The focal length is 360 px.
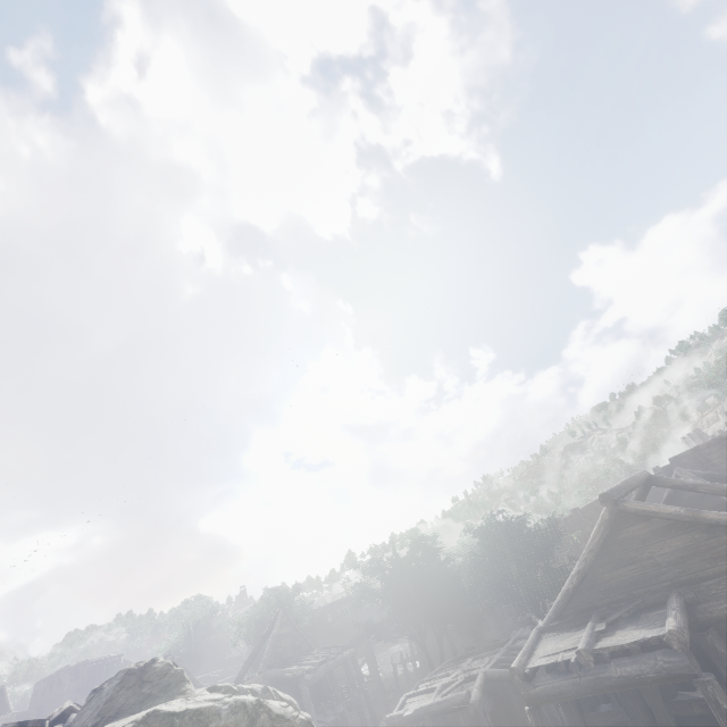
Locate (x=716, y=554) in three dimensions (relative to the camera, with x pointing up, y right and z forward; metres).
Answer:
(-5.11, 9.42, 9.71)

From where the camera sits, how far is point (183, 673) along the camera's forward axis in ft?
17.0

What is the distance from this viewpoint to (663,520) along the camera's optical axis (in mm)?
10523

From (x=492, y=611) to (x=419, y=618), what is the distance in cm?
1235

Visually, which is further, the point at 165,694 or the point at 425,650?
the point at 425,650

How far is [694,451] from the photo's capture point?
27.1m

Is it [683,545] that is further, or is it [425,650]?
[425,650]

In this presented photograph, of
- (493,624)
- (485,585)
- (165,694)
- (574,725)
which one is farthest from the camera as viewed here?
(493,624)

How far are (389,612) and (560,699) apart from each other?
26661mm

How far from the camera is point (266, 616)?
38.1 m

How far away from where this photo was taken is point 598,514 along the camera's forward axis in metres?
62.3

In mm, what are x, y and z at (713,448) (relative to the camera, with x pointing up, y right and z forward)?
(-6133, 25397, 26344)

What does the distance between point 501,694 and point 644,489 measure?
38.1ft

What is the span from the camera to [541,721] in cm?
995

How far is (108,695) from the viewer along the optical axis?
4.73 m

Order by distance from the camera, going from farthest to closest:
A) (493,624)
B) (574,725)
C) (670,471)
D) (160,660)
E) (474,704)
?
(493,624), (670,471), (474,704), (574,725), (160,660)

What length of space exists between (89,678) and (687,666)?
239 ft

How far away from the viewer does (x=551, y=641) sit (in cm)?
1132

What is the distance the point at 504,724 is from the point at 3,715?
206 ft

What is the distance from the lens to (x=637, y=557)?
10.8 meters

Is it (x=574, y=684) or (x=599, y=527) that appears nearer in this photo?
(x=574, y=684)

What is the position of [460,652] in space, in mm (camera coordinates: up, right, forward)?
(-29601, 9944, 37219)

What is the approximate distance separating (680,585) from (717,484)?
5270mm
